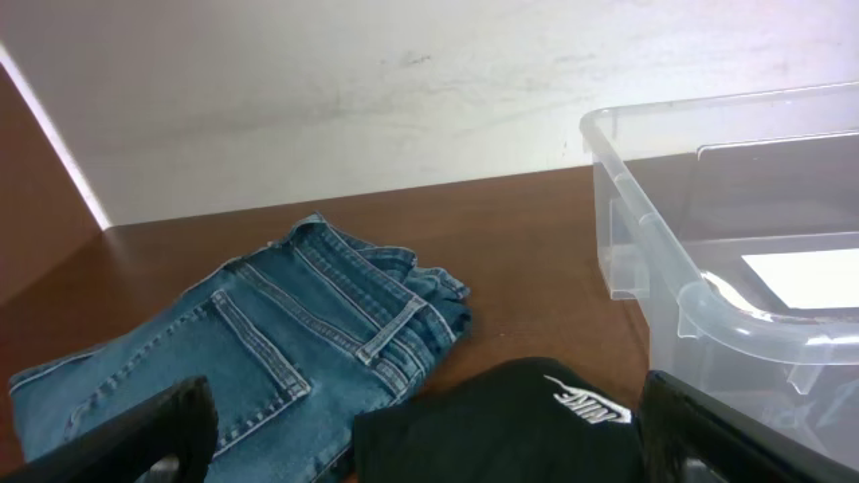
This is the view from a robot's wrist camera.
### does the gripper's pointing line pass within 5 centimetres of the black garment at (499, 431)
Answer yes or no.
no

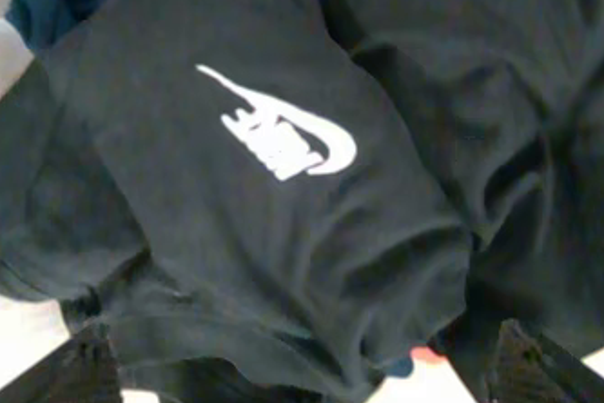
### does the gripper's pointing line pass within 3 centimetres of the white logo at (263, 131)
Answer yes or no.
yes

